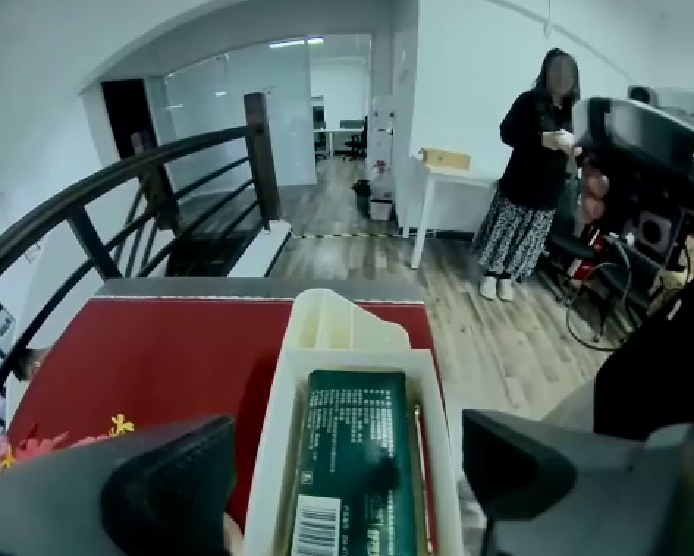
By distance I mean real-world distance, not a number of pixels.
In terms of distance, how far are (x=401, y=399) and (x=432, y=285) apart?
1.550 metres

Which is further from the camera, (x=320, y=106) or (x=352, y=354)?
(x=320, y=106)

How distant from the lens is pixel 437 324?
4.235ft

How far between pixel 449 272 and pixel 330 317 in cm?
172.4

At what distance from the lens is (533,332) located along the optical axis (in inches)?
47.42

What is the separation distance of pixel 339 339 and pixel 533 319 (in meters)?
1.750

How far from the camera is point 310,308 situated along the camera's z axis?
0.214 m

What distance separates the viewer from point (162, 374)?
0.247 metres

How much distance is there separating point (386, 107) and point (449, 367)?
2944mm

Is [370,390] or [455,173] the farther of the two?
[455,173]

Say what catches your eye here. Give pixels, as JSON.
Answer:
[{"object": "cream container", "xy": [260, 486]}]

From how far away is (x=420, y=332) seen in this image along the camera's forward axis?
0.307 metres

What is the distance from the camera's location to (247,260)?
1.854 meters

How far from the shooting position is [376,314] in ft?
1.093

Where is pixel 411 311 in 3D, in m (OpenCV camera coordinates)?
(0.102, 0.053, 0.338)

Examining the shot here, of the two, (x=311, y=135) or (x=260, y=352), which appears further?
(x=311, y=135)

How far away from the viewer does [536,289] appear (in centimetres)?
154.1

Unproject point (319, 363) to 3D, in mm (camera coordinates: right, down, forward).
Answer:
(-23, 69, 169)
